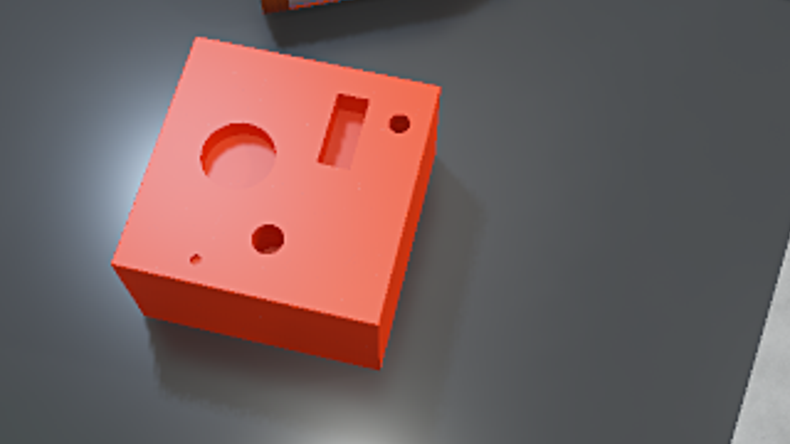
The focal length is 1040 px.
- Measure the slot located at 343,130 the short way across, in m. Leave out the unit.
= 0.016
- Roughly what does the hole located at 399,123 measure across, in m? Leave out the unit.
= 0.011
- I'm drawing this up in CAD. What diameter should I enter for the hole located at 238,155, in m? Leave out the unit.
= 0.036
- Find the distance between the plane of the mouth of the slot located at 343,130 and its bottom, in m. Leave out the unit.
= 0.015
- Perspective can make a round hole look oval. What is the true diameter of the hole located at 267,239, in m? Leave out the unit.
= 0.015
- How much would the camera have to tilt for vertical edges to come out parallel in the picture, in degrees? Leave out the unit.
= 65
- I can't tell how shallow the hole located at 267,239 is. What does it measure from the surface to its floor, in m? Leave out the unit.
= 0.027
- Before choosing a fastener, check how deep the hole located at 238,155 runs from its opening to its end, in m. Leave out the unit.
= 0.012
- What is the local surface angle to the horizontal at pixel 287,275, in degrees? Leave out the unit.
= 0
